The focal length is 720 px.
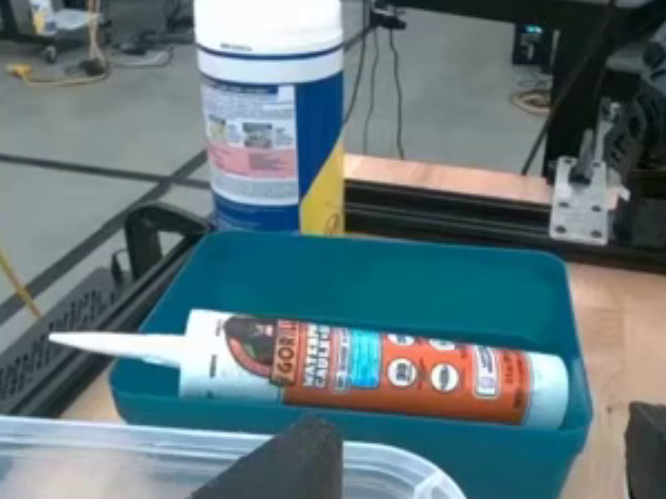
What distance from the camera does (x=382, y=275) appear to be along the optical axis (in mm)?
492

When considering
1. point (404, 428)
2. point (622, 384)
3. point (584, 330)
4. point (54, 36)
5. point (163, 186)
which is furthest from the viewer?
point (54, 36)

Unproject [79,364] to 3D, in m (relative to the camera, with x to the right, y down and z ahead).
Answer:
(-0.163, 0.076, 0.485)

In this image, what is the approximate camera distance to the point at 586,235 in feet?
2.022

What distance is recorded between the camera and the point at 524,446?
1.131 feet

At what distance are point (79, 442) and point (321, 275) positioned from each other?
11.46 inches

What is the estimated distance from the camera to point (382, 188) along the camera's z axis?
70.8 cm

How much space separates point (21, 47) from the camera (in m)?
4.429

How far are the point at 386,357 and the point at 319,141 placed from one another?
0.219 m

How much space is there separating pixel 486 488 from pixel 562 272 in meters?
0.151

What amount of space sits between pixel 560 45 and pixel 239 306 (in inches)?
26.95

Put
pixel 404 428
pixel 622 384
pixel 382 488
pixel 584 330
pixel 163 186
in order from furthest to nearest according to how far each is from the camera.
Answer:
pixel 163 186, pixel 584 330, pixel 622 384, pixel 404 428, pixel 382 488

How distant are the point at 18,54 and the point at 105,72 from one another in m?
0.674

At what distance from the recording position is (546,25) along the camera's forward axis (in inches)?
39.60

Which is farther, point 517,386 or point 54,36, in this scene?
point 54,36

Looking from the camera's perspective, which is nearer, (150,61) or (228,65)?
(228,65)

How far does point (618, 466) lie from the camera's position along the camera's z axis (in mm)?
403

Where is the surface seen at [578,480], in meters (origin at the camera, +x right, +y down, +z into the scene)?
(0.142, 0.133, 0.396)

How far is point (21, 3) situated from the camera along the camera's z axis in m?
4.379

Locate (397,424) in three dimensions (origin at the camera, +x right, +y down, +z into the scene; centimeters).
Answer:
(3.3, 8.7, 35.2)

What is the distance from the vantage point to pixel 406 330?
0.498 metres

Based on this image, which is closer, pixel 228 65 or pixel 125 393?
pixel 125 393

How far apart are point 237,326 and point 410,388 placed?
0.097m
